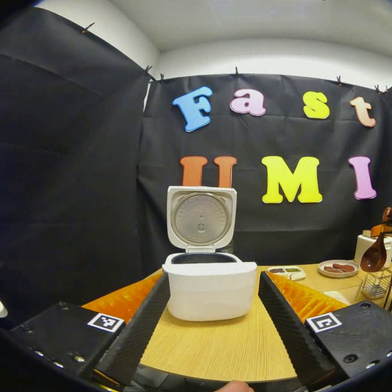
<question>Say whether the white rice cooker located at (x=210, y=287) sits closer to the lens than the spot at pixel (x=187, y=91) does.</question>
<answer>yep</answer>
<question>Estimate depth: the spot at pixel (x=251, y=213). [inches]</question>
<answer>approx. 38.8 in</answer>
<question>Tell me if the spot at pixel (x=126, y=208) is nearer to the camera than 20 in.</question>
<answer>nope</answer>
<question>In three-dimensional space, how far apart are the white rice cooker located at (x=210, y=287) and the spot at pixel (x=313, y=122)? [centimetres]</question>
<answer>approx. 111.0 cm</answer>
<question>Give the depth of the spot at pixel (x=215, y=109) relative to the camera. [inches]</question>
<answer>approx. 42.6 in</answer>
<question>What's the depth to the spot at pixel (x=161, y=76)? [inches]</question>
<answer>approx. 46.3 in</answer>
